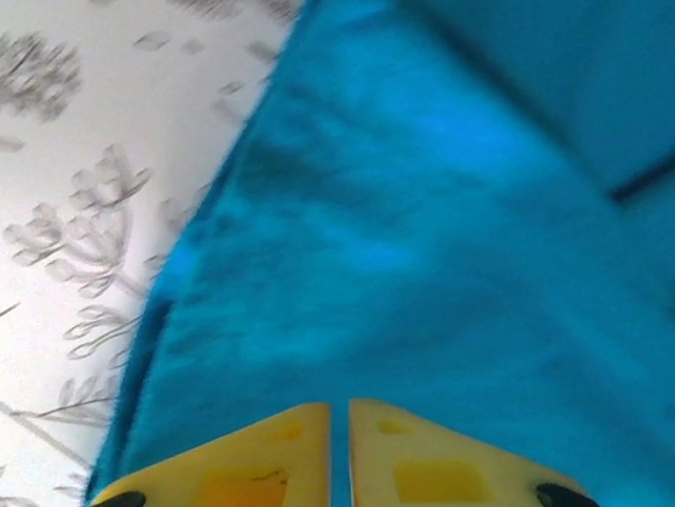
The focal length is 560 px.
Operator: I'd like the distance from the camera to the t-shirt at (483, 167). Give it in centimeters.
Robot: Approx. 15.1 cm
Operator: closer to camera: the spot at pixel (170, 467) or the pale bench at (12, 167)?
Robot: The spot at pixel (170, 467)
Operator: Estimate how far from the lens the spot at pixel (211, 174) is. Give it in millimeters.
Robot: Approx. 135 mm
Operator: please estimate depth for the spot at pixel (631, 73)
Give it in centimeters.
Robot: Approx. 16.0 cm
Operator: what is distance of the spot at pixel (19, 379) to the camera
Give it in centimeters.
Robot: Approx. 13.5 cm
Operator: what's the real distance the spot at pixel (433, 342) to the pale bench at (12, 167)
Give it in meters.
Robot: Approx. 0.117 m
